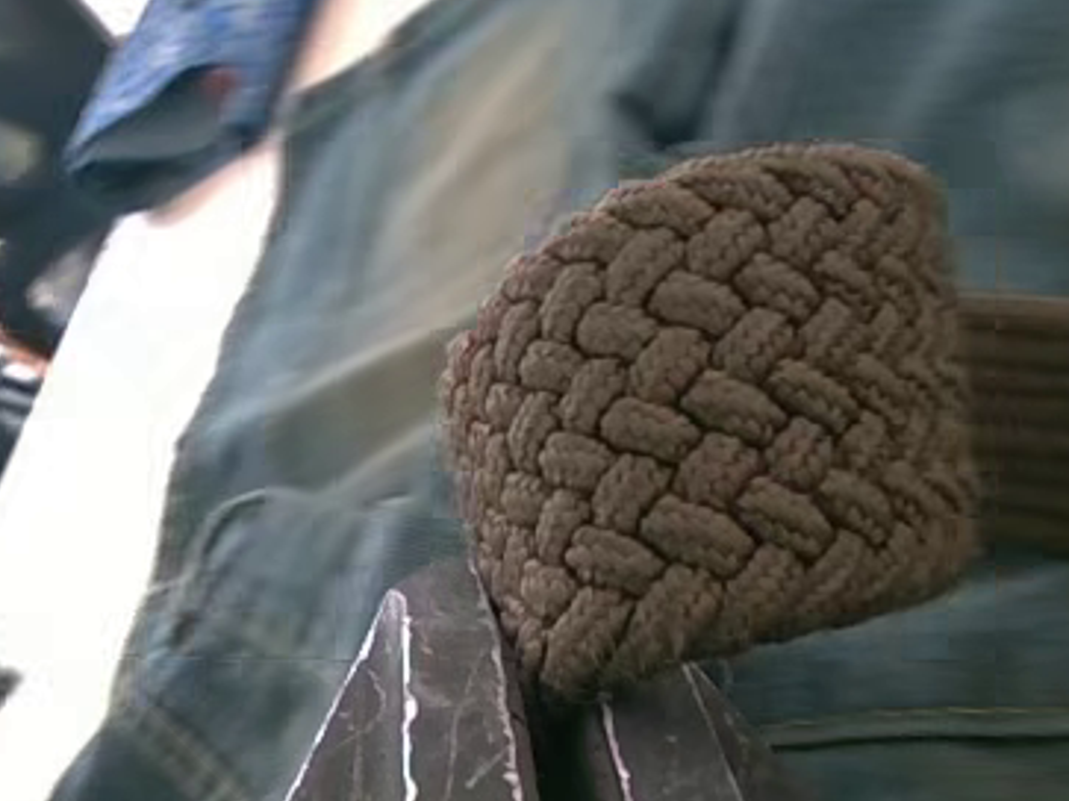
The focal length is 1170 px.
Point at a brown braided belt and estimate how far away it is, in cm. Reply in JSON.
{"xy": [734, 419], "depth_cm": 7.4}
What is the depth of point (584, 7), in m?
0.328
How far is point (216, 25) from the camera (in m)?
0.578
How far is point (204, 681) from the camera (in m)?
0.304
